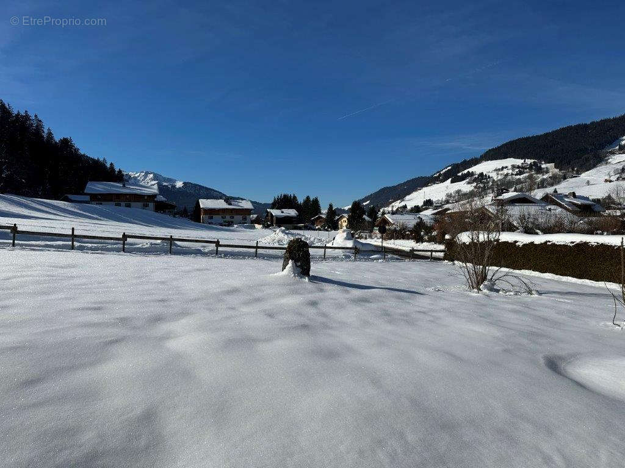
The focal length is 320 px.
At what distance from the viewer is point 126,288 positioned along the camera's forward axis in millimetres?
6793

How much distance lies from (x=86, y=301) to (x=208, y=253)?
1392cm

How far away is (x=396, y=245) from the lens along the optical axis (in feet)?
144

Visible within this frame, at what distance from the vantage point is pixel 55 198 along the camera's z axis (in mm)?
72562

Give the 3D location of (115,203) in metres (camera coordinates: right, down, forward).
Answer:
(-42.68, -6.55, 68.44)

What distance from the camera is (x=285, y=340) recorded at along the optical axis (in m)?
4.18

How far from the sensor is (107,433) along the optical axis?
2309 millimetres

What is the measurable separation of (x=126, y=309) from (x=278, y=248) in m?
15.6

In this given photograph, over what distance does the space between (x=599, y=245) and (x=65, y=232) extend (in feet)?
108

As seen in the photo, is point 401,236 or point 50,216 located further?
point 401,236

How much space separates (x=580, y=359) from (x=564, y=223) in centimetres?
3476

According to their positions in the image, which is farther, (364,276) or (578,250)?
(578,250)

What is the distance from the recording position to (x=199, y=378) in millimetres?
3086

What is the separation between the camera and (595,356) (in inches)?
176

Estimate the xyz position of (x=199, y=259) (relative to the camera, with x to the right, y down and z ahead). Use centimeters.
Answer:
(-544, 122, 1525)

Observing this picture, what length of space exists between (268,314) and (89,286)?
14.1 ft

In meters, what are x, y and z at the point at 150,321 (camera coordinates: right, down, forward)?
(-2.40, 1.30, 4.68)

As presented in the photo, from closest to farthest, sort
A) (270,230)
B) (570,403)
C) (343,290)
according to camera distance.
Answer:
(570,403), (343,290), (270,230)

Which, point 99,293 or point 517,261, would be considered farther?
point 517,261

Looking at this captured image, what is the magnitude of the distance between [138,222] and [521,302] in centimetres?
4985

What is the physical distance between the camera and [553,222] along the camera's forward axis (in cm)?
3322

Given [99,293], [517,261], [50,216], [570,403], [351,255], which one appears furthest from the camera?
[50,216]

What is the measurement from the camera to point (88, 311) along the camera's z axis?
4.97 meters
